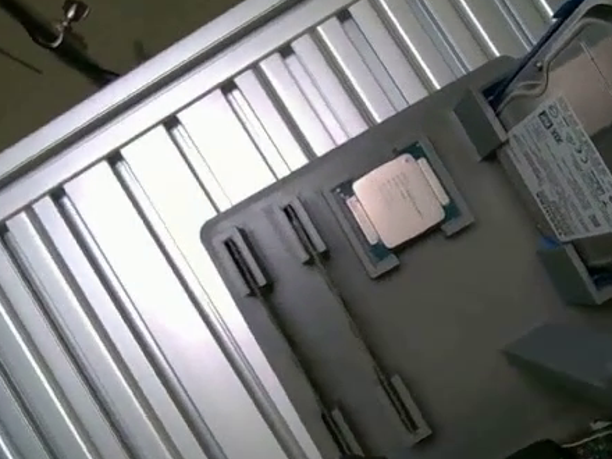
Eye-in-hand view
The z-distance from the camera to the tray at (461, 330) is 30.0 cm.
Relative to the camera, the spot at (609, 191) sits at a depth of 21.4 cm.
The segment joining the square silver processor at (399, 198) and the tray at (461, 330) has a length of 8.1 cm.
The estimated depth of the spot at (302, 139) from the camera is 32.7 cm.
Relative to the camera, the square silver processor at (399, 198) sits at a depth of 29.7 cm.
